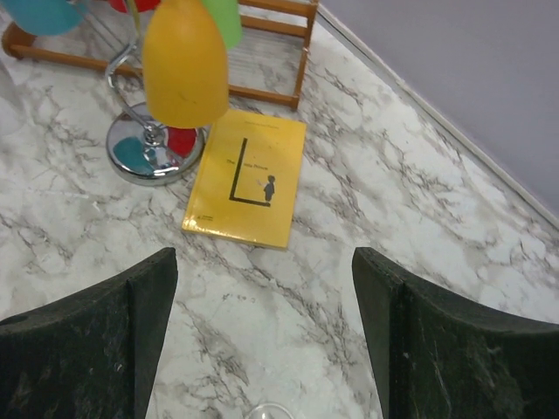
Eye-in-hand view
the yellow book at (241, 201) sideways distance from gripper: left by 2 inches
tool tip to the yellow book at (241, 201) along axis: 10 inches
